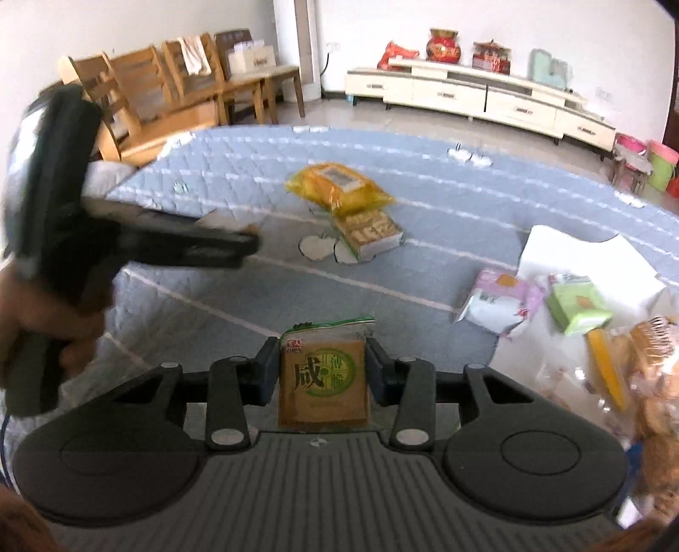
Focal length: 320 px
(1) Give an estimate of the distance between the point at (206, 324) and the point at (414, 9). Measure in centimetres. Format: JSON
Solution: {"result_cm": 276.7}
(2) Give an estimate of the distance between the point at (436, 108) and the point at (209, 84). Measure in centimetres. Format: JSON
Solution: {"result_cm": 168.3}
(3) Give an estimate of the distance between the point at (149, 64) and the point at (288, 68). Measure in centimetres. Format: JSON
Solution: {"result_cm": 99.3}
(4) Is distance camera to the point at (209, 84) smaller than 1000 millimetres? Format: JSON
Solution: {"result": false}
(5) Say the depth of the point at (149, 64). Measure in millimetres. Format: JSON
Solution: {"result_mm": 1313}
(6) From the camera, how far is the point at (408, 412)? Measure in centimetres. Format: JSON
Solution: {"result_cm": 6.7}
